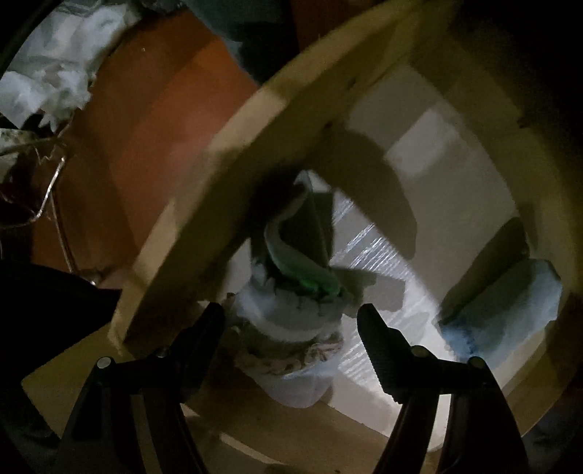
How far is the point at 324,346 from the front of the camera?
10.7 cm

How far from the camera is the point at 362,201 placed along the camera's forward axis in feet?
0.388

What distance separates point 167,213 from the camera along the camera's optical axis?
61mm

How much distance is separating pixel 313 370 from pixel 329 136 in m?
0.126

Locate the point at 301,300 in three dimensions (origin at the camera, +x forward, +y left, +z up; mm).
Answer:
(95, -5, -23)

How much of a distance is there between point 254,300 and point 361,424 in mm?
169

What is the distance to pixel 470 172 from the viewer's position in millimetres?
104

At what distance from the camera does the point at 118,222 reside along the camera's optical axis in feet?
1.436

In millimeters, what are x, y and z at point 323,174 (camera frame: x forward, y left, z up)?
(118, -18, 40)

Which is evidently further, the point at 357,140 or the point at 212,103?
the point at 212,103

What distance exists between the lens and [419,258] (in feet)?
0.392

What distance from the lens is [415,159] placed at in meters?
0.109

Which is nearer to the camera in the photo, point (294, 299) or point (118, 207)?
point (294, 299)

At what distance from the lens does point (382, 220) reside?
119mm

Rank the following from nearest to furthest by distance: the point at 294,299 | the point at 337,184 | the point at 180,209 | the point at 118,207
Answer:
1. the point at 180,209
2. the point at 294,299
3. the point at 337,184
4. the point at 118,207

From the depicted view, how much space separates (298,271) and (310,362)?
47mm

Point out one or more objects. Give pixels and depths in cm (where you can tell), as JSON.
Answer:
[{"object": "wooden drawer", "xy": [233, 153], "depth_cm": 5.7}, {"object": "folded light blue garment", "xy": [510, 310]}]

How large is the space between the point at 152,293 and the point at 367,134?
0.430 feet
